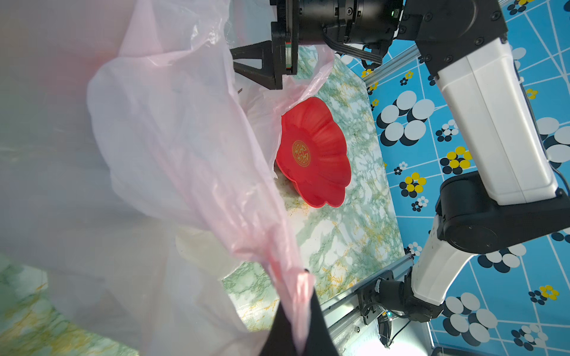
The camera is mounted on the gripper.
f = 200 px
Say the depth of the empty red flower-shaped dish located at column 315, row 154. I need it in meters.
0.494 m
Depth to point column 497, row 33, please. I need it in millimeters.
171 mm
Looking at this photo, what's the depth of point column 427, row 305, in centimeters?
42.2 cm
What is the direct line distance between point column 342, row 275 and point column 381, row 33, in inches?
17.1 in
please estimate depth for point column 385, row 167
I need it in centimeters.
86.6 cm
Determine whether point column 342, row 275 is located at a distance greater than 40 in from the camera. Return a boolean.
False
